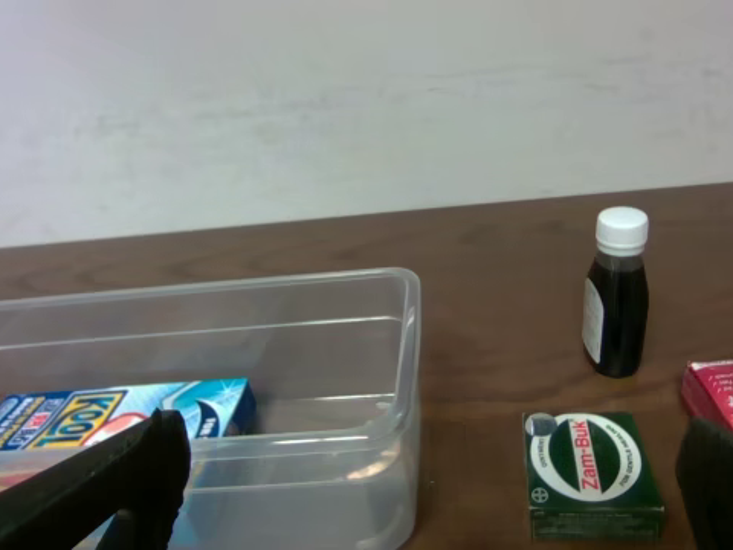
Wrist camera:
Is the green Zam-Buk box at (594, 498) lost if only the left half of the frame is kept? Yes.
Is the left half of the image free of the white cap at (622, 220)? Yes.
